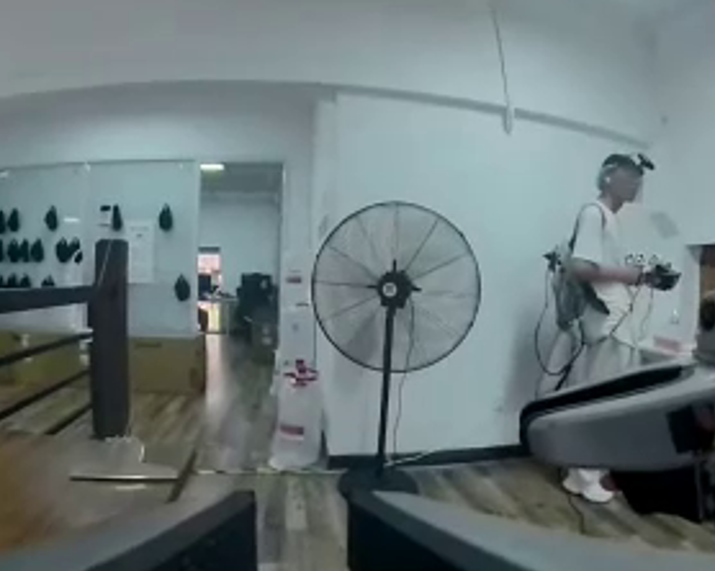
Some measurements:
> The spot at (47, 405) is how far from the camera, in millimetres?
about 2417 millimetres
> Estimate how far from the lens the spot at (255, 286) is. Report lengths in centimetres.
about 460.2 centimetres
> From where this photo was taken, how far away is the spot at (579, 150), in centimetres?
about 232.4 centimetres
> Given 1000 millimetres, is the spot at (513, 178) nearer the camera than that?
no
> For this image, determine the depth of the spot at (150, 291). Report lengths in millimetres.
about 3551 millimetres
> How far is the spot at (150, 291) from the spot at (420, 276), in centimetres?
about 293.5 centimetres
